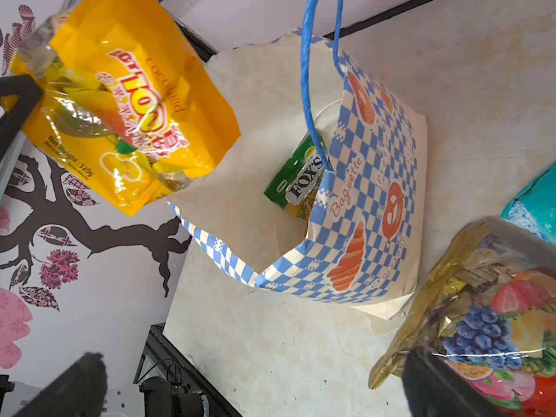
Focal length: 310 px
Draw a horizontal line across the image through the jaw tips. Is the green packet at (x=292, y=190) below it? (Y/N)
N.
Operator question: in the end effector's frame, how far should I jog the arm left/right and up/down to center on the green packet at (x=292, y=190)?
To line the gripper up with the green packet at (x=292, y=190) in its own frame, it should move 5.9 centimeters to the right and 14.5 centimeters down.
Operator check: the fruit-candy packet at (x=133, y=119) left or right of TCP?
Aligning the TCP with the fruit-candy packet at (x=133, y=119) requires a shift to the left.
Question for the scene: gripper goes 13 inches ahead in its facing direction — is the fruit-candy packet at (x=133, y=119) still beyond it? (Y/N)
N.
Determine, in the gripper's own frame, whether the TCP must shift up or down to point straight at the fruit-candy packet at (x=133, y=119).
For pointing at the fruit-candy packet at (x=133, y=119), the required vertical shift in the gripper frame is up.
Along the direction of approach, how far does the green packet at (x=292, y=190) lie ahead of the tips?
The forward distance from the fingertips along the approach axis to the green packet at (x=292, y=190) is 41.2 centimeters.
